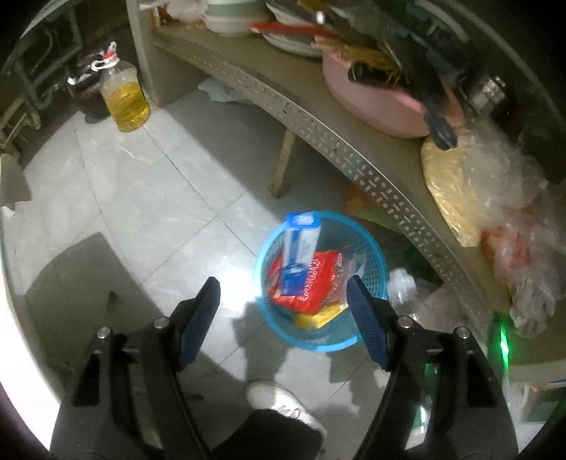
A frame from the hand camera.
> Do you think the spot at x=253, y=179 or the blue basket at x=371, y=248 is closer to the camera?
the blue basket at x=371, y=248
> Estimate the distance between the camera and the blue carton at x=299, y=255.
36.6 cm
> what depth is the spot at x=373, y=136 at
29.1 cm
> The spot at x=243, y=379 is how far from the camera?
45.8 cm
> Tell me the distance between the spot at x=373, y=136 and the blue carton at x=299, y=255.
22.9 cm
